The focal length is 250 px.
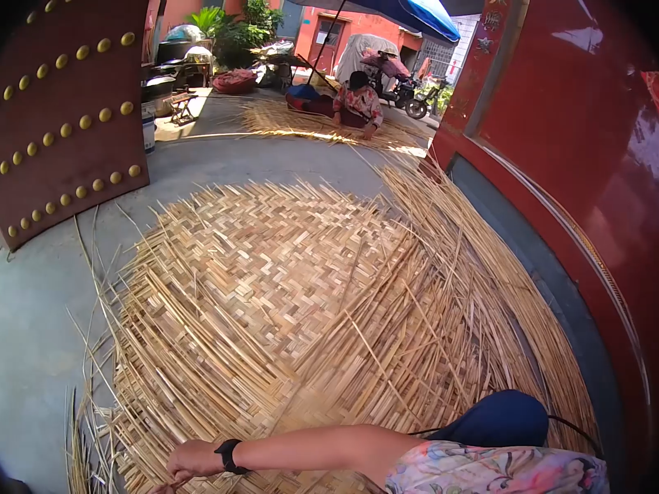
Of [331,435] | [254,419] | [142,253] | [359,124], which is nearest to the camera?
[331,435]

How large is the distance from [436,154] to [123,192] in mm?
2112

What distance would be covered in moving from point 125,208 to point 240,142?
3.721 feet

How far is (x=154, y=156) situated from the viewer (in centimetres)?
135.9

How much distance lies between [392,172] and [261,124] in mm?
1443

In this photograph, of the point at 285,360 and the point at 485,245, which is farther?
the point at 485,245

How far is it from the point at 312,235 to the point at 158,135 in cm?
193.4

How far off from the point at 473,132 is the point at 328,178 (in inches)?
45.67

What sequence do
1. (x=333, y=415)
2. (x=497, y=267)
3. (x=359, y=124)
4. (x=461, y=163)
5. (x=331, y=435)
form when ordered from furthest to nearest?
(x=359, y=124) > (x=461, y=163) > (x=497, y=267) > (x=333, y=415) > (x=331, y=435)

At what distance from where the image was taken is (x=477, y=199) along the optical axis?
5.120ft

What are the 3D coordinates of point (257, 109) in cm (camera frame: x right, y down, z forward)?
(-88.2, -170.5, 271.2)

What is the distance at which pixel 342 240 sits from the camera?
1036 millimetres

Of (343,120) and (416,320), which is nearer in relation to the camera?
(416,320)

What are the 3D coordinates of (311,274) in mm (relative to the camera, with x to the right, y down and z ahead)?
(-62, 95, 880)

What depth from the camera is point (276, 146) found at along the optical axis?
1.786m

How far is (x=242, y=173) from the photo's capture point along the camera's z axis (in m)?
1.267

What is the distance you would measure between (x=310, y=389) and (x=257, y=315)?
0.880 ft

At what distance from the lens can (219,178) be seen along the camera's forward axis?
1174 millimetres

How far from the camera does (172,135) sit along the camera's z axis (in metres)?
1.820

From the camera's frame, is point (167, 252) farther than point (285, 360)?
Yes

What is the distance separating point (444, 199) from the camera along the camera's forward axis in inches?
63.97

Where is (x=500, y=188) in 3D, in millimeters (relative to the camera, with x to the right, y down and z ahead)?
(1098, -386, 1323)

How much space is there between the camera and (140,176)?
965mm
